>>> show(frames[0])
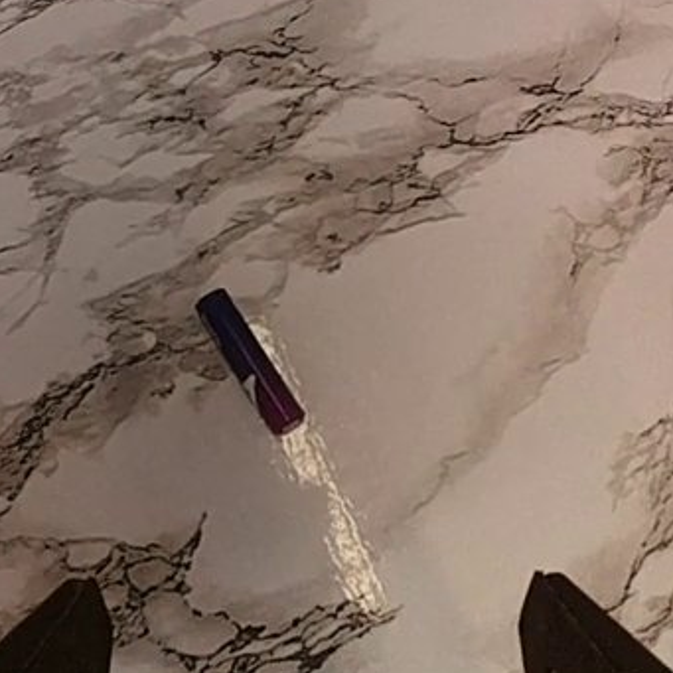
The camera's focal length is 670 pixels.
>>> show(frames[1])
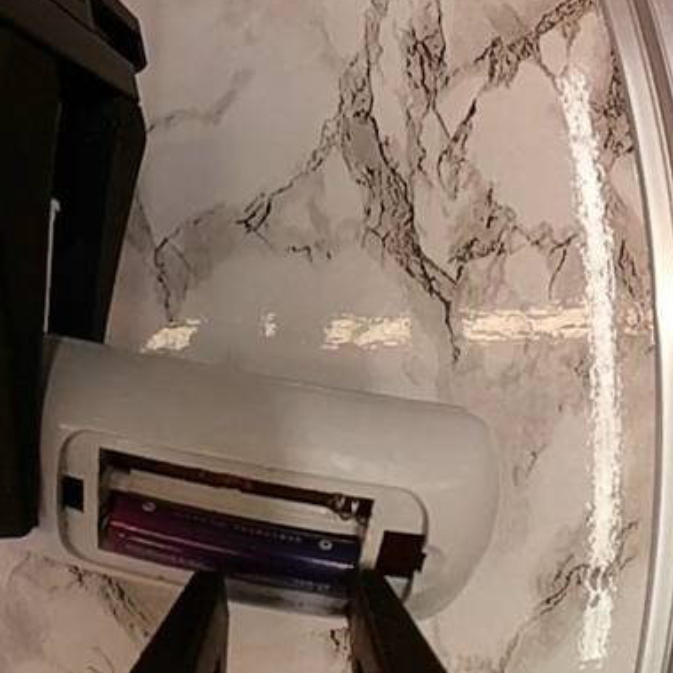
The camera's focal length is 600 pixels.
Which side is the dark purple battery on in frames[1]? left
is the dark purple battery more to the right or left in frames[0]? left
